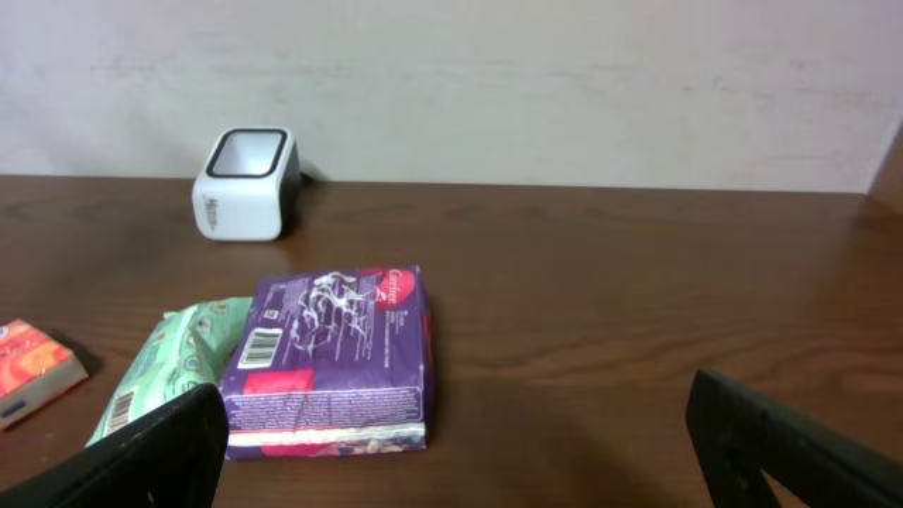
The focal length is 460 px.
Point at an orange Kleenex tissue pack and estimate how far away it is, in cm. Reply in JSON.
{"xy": [43, 371], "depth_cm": 28.4}
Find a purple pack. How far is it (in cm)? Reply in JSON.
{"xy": [328, 378], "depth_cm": 24.7}
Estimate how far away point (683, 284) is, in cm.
41.6
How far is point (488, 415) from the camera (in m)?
0.294
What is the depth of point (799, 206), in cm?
56.2
